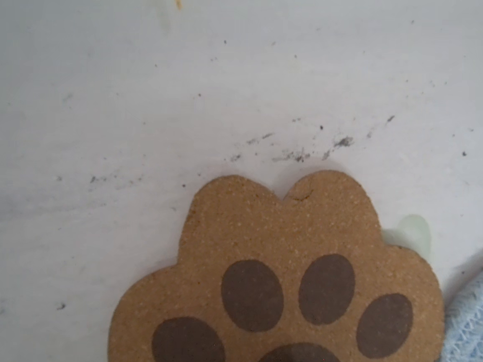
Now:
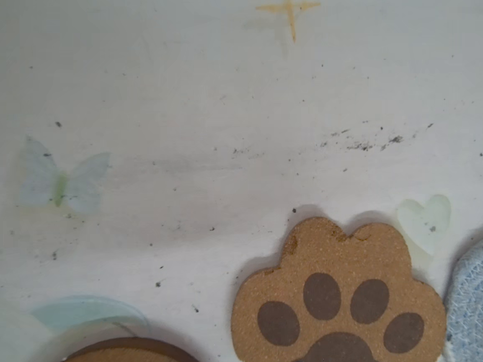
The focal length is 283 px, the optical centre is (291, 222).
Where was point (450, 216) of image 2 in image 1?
[430, 244]
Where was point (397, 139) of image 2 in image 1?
[345, 142]
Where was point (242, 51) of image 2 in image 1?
[96, 26]
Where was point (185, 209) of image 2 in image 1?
[12, 280]
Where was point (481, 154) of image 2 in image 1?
[464, 154]
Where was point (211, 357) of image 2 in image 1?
out of view
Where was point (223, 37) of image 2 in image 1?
[64, 7]
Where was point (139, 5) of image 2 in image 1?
out of view
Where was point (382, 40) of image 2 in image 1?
[311, 2]
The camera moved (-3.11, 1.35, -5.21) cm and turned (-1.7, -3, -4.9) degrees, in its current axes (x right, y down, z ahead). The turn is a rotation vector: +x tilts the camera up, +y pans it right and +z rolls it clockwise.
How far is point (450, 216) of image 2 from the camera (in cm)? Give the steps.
In image 1: (430, 244)
Lens distortion: small
Corrected for the turn = (430, 244) rotated by (1.7, 3, 4.9) degrees = (446, 249)
Disparity in y = 249 − 216 = 33 px
Pixels from centre = 249 − 222 = 27 px
Depth = (focal length × move down − pixels from centre × move ahead) ÷ disparity = (283 × 1.35 − 27 × (-5.21)) ÷ 33 = (382.05 − (-140.67)) ÷ 33 = 522.72 ÷ 33 = 15.8 cm
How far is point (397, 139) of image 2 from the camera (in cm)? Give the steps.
In image 1: (345, 142)
Lens distortion: small, but non-square pixels can throw off triangulation
Depth by eye ≈ 16.3 cm
